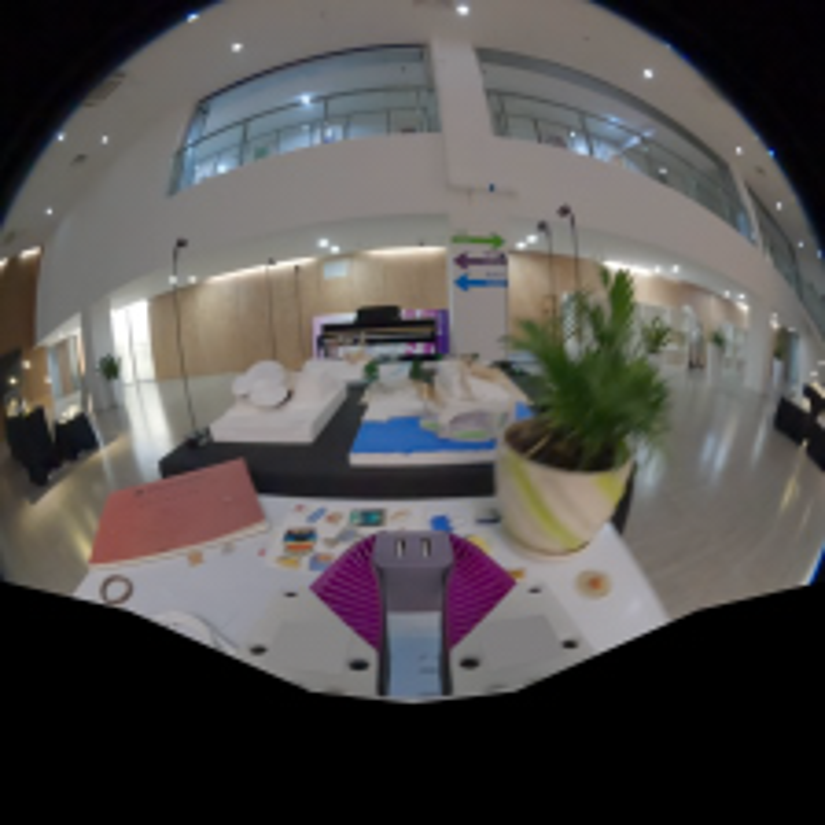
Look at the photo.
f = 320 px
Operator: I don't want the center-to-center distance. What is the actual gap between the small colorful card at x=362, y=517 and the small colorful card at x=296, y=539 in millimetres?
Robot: 59
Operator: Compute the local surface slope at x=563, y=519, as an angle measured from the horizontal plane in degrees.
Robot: 84
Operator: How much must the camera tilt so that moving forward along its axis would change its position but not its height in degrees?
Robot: 19
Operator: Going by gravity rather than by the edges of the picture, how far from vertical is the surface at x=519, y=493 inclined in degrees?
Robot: 4
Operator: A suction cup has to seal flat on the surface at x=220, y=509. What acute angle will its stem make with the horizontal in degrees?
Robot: 89
